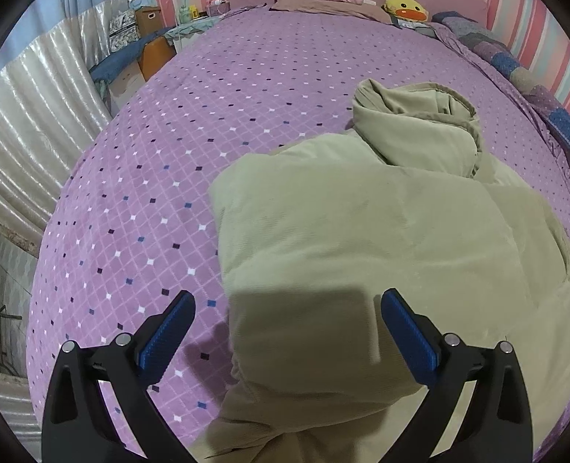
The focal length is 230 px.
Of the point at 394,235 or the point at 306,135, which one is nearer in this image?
the point at 394,235

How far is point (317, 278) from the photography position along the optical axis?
12.1cm

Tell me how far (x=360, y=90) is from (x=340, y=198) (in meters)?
0.178

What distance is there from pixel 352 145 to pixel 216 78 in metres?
0.354

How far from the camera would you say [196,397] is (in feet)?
0.494

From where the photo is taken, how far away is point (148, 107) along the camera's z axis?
1.143 feet

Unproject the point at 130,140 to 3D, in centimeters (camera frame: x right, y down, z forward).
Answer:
(-26.6, -15.6, 30.1)

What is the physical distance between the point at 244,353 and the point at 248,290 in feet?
0.124

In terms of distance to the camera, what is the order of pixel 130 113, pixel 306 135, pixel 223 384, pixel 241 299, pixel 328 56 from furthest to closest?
pixel 328 56, pixel 130 113, pixel 306 135, pixel 223 384, pixel 241 299

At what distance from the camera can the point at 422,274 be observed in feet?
0.408

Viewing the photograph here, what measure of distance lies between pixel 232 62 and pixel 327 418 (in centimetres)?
61.8

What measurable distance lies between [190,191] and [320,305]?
0.652 ft

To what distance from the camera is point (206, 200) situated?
237mm

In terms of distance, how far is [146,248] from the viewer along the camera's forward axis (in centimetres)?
21.2

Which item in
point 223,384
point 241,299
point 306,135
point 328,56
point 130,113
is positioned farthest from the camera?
point 328,56

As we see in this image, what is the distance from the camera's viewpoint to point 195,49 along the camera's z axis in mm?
511

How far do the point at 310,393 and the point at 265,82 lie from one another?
44.9 cm

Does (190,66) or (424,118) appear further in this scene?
(190,66)

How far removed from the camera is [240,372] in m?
0.112

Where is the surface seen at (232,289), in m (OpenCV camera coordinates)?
(-0.032, 0.035, 0.132)

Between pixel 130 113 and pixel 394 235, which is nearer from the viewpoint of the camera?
pixel 394 235

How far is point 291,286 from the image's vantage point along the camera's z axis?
0.121 metres

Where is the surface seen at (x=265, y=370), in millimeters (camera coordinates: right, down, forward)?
(-11, 76, 107)
